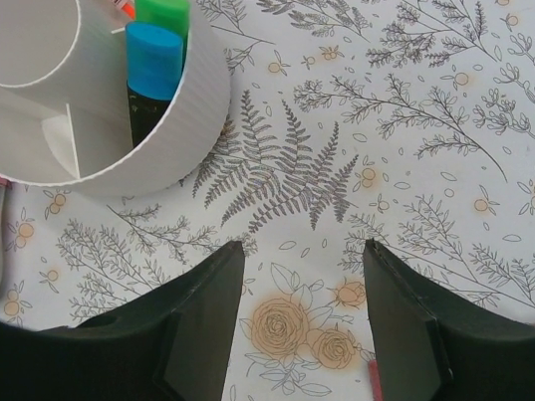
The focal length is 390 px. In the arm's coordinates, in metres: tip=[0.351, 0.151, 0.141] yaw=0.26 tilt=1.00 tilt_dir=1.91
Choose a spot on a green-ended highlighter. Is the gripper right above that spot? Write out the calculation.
Green-ended highlighter: pixel (162, 8)
Spot straight below the gripper: (327, 249)
Offset right in the picture ~ -0.067 m
Offset up in the picture ~ 0.111 m
Picture right, in the arm's axes = (cos(yaw), sin(yaw)) = (cos(0.26), sin(0.26)) = (0.966, 0.257)
Picture up, in the arm's axes = (-sin(yaw), cos(yaw)) = (-0.257, 0.966)
Move = offset right * picture right + offset up * picture up = -0.067 * (0.966, 0.257) + 0.111 * (-0.257, 0.966) = (-0.093, 0.090) m
Target = tip + move = (0.351, 0.151) + (-0.093, 0.090) = (0.258, 0.241) m
Length of the move = sqrt((-0.093)**2 + 0.090**2) = 0.129 m
Lined up (within 0.02 m)? 0.129 >= 0.02, so no
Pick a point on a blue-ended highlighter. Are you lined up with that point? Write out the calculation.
Blue-ended highlighter: pixel (153, 48)
Spot straight below the gripper: (327, 249)
Offset right in the picture ~ -0.070 m
Offset up in the picture ~ 0.091 m
Picture right, in the arm's axes = (cos(yaw), sin(yaw)) = (cos(0.26), sin(0.26)) = (0.966, 0.257)
Picture up, in the arm's axes = (-sin(yaw), cos(yaw)) = (-0.257, 0.966)
Move = offset right * picture right + offset up * picture up = -0.070 * (0.966, 0.257) + 0.091 * (-0.257, 0.966) = (-0.091, 0.070) m
Target = tip + move = (0.351, 0.151) + (-0.091, 0.070) = (0.260, 0.221) m
Length of the move = sqrt((-0.091)**2 + 0.070**2) = 0.115 m
Lined up (within 0.02 m)? 0.115 >= 0.02, so no
